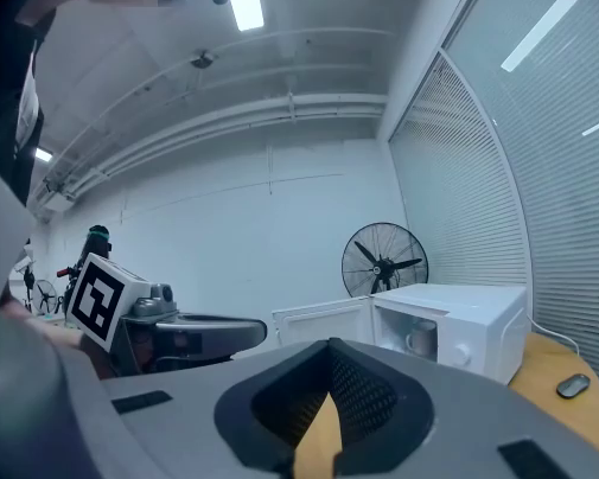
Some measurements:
I'd like the distance from the camera to the cup located at [421, 337]. Tell me briefly. -> Around 1.4 ft.
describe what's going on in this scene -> a dark gripper fills the bottom of a wide-angle view, pointed at a white microwave with its door open on a wooden table. a big black fan stands behind it against a plain white wall, and there's a ribbed glass partition on the right. on the left is another device with a black and white square marker on it.
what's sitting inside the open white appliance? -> a light-colored mug
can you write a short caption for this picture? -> a gripper's view of a bright workspace with an open microwave and a large black fan.
How far away from the viewer does point [174, 253] sit? Tell me briefly. -> Roughly 6.7 ft from the viewpoint.
